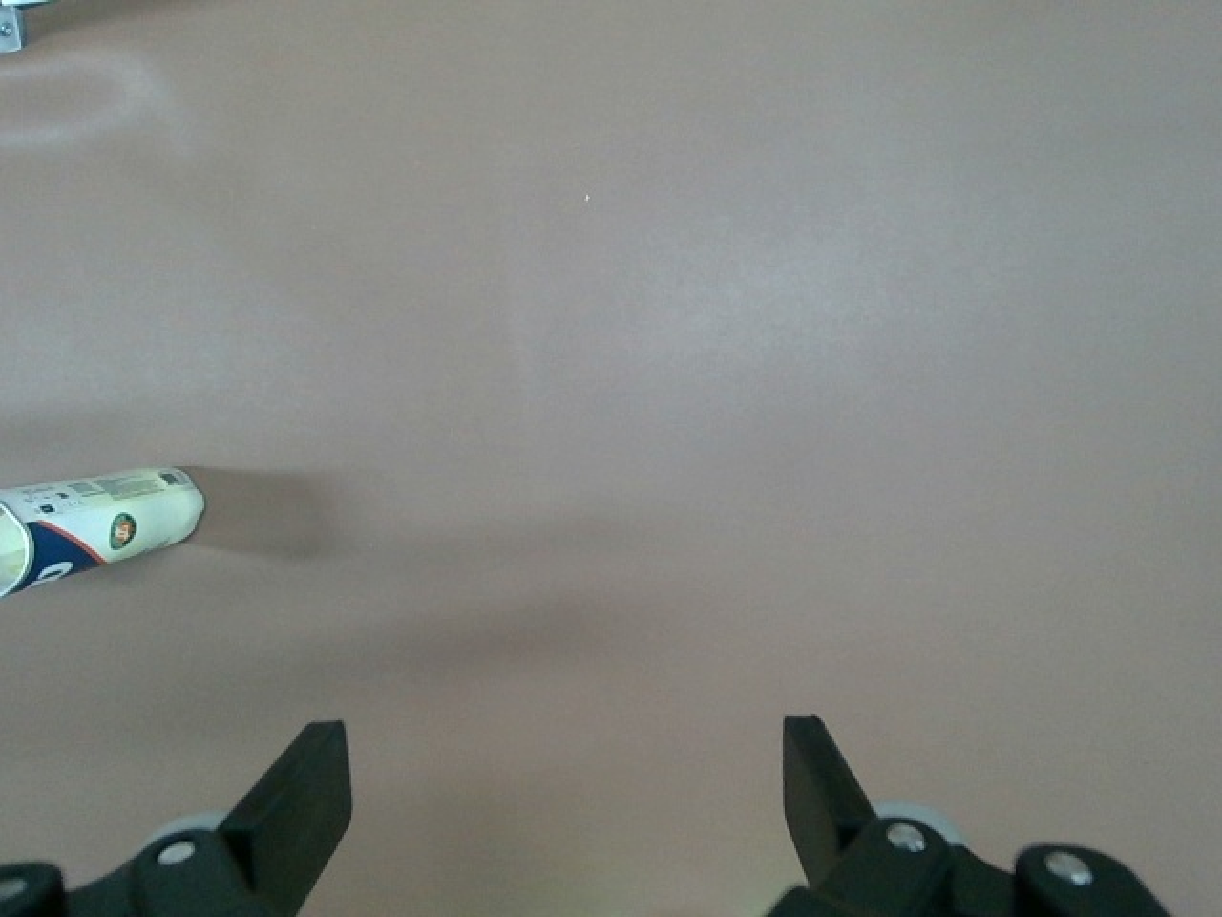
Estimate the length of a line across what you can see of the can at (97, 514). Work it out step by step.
Actual size ~ 6.9 cm
Opposite edges: (91, 478), (106, 565)
Apparent size = sqrt((106 - 91)**2 + (565 - 478)**2) = 88 px
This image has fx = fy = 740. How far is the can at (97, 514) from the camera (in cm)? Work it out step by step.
Depth = focal length * actual size / apparent size = 740 * 6.9 / 88 = 58.0 cm
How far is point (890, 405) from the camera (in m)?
0.651
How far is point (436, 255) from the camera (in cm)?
65.9
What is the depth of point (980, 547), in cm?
65.9
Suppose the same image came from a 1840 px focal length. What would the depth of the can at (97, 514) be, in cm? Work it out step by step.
Depth = focal length * actual size / apparent size = 1840 * 6.9 / 88 = 144.3 cm
